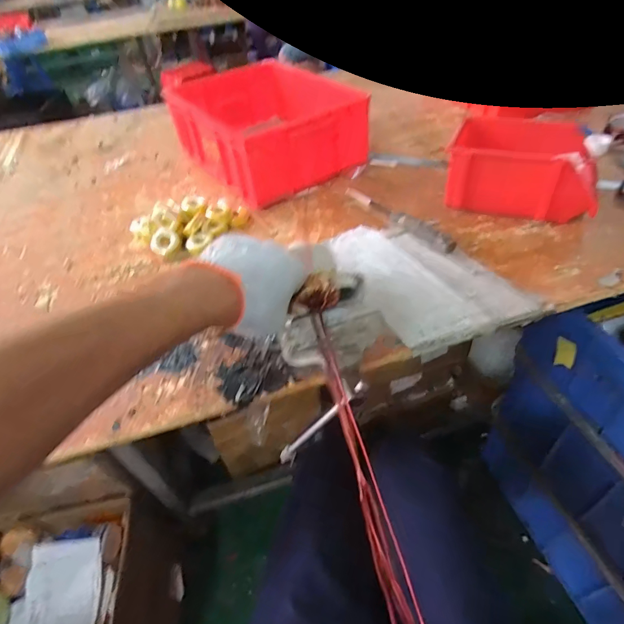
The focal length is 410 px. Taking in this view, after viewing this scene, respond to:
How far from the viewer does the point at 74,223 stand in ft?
2.881

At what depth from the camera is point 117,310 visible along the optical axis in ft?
0.813

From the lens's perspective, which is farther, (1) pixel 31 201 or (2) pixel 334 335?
(1) pixel 31 201

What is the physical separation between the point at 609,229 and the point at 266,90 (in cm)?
79.0

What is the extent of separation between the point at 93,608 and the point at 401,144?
1.190 metres

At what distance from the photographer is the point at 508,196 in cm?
69.9

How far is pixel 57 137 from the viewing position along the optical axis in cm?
123.7

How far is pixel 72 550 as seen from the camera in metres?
0.850

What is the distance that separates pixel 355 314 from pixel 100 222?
69.5 cm

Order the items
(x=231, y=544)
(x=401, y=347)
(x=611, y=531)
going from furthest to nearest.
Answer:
(x=231, y=544)
(x=611, y=531)
(x=401, y=347)

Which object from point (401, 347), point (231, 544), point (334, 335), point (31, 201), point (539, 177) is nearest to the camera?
point (334, 335)

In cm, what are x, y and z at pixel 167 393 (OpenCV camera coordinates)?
(-19.3, 10.9, 54.4)

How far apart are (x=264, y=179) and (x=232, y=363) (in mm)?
395

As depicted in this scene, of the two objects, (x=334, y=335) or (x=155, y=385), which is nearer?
(x=334, y=335)

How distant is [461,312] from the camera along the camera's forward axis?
580 mm

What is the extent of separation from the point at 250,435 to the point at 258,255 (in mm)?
800

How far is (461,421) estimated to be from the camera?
126.2 centimetres

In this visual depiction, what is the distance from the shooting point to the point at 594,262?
0.645m

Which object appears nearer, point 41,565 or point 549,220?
point 549,220

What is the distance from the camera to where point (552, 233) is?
68.2 cm

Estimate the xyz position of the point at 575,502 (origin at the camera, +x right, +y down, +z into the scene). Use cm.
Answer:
(54.5, 39.3, 84.1)

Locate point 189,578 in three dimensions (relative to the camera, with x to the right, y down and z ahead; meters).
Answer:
(-0.325, 0.706, 1.079)

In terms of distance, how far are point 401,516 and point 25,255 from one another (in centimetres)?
83.4
